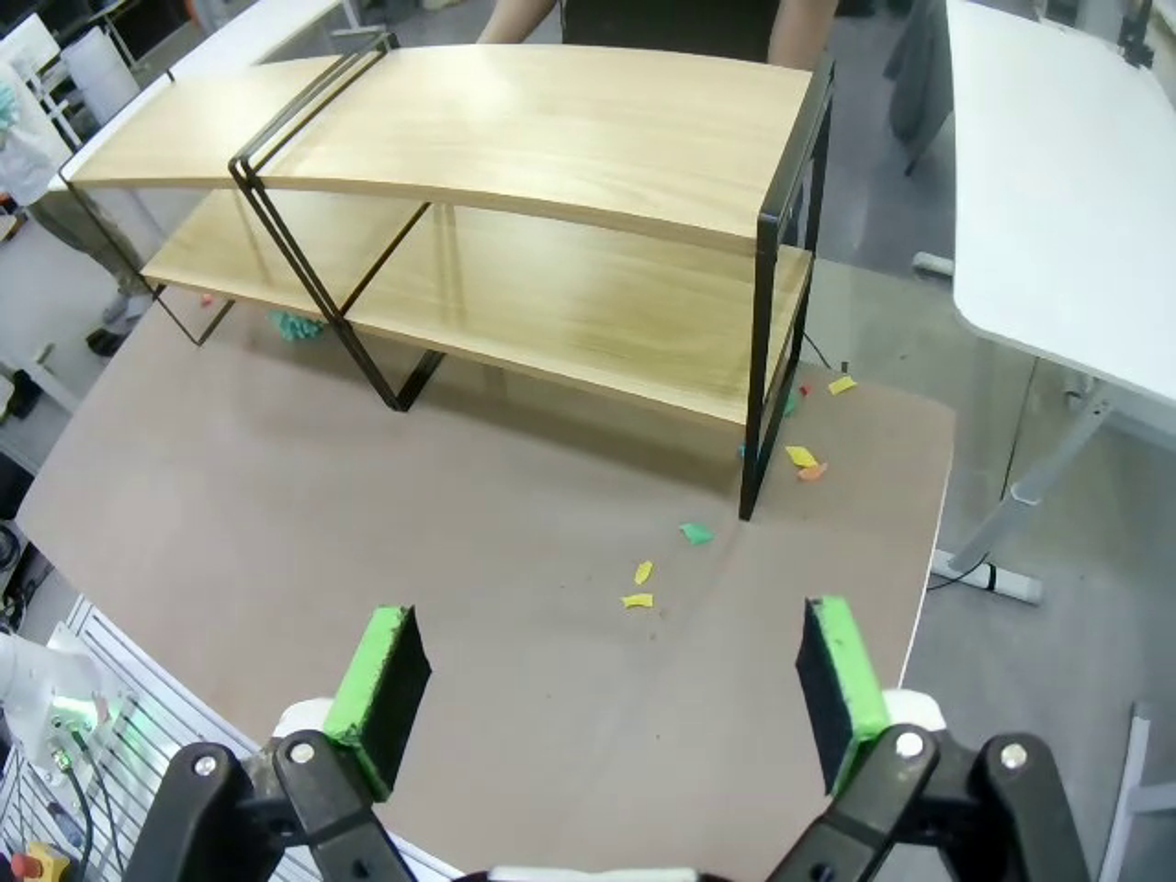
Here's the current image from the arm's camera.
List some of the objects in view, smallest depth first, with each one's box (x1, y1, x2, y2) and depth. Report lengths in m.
teal scrubbing sponge: [796, 597, 889, 794]; 0.101 m
teal scrubbing sponge: [323, 606, 432, 801]; 0.105 m
wooden two-tier shelf: [72, 46, 832, 520]; 0.359 m
green paper scrap: [680, 522, 715, 546]; 0.617 m
yellow paper scrap: [786, 447, 818, 469]; 0.637 m
white table: [935, 0, 1176, 603]; 0.743 m
teal scrubbing sponge: [270, 312, 325, 342]; 0.819 m
white table: [62, 0, 351, 180]; 1.589 m

